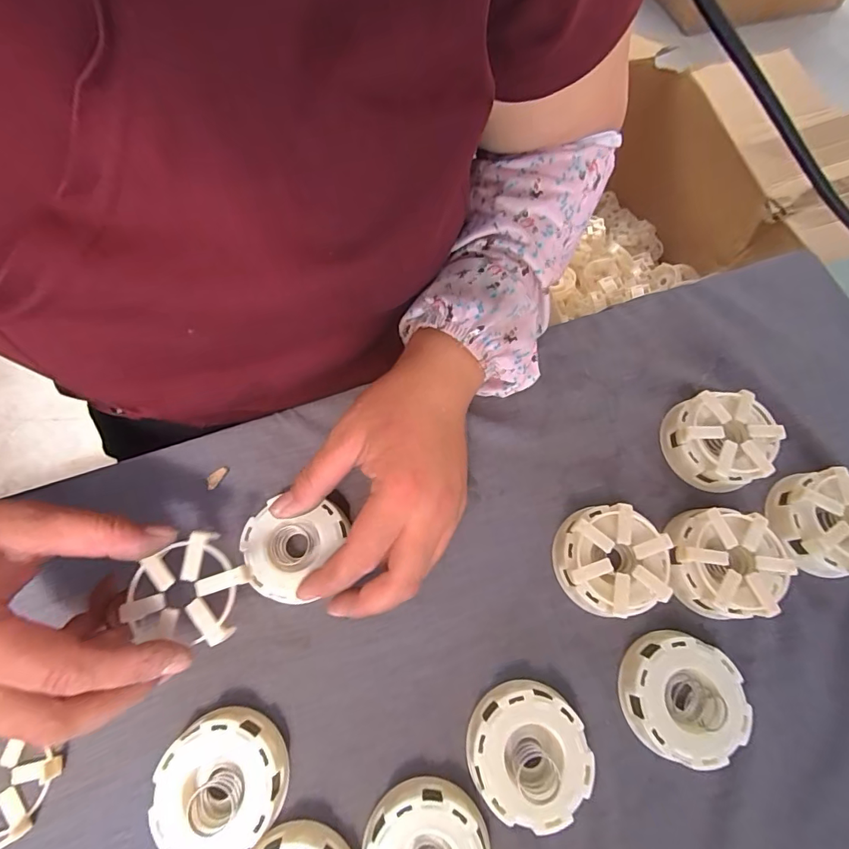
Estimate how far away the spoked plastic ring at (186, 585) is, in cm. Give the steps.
Endpoints: (130, 581), (250, 581)
Physical size ≈ 6.2 cm
Size in pixels = 250 − 130 = 120 px
Focal length ≈ 460 px
Distance from the camera = focal length × physical size ÷ size in pixels = 460 × 6.2 ÷ 120 = 23.8 cm
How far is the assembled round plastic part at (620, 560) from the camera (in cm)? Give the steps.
Endpoints: (551, 559), (670, 559)
Physical size ≈ 7.4 cm
Size in pixels = 670 − 551 = 119 px
Distance from the camera = focal length × physical size ÷ size in pixels = 460 × 7.4 ÷ 119 = 28.6 cm
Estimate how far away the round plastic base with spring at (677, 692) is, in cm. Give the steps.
Endpoints: (688, 634), (688, 768)
Physical size ≈ 7.7 cm
Size in pixels = 768 − 634 = 134 px
Distance from the camera = focal length × physical size ÷ size in pixels = 460 × 7.7 ÷ 134 = 26.4 cm
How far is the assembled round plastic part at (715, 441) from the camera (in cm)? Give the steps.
Endpoints: (659, 436), (786, 436)
Physical size ≈ 8.6 cm
Size in pixels = 786 − 659 = 127 px
Distance from the camera = focal length × physical size ÷ size in pixels = 460 × 8.6 ÷ 127 = 31.1 cm
